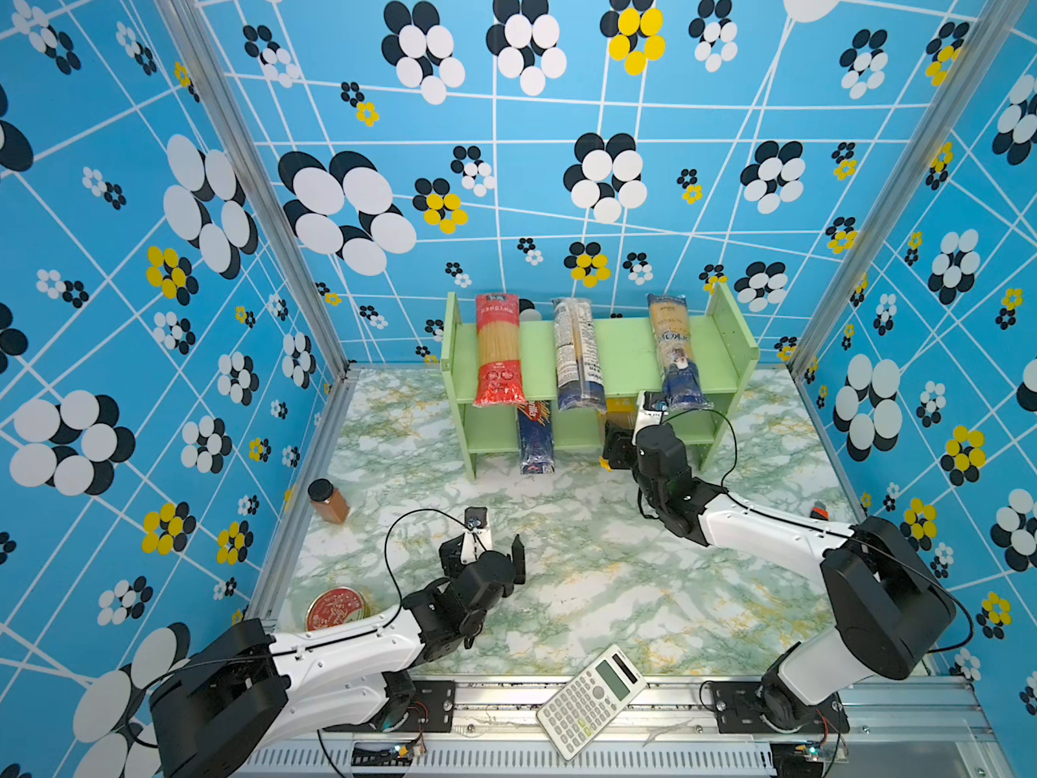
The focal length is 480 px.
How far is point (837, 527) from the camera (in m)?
0.503
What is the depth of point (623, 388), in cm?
80.6
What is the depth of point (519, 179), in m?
0.911
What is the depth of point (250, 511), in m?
0.904
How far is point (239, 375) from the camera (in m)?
0.872
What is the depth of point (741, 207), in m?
0.942
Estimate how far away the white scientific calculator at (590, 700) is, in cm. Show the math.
Real size ≈ 16.7 cm
Opposite edges: (551, 740), (630, 661)
Size in pixels = √((630 - 551)² + (740 - 661)²) = 112 px
Distance from the camera = focal length × real size / size in pixels = 480 × 16.7 / 112 = 71.6 cm
